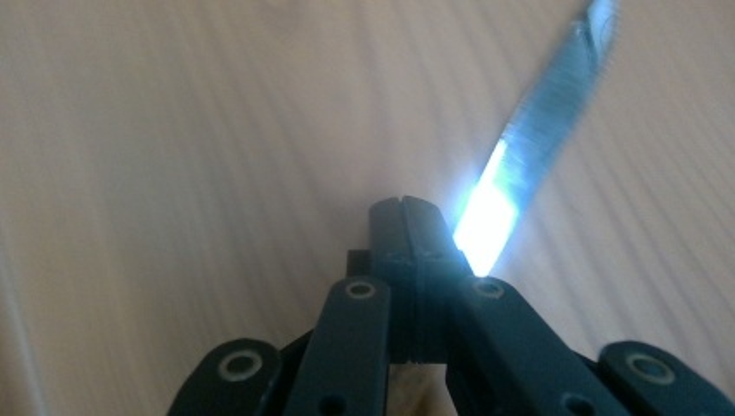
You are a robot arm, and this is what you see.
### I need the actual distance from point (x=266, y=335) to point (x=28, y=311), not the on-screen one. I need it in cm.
It's about 7.6 centimeters.

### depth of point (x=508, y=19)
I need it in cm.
It's roughly 11.7 centimeters from the lens.

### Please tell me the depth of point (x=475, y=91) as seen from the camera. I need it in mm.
Point (x=475, y=91) sits about 115 millimeters away.

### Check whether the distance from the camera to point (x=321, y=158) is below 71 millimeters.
nope

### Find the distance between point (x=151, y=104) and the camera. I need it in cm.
Maybe 12.2 centimeters.

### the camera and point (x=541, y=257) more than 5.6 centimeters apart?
yep

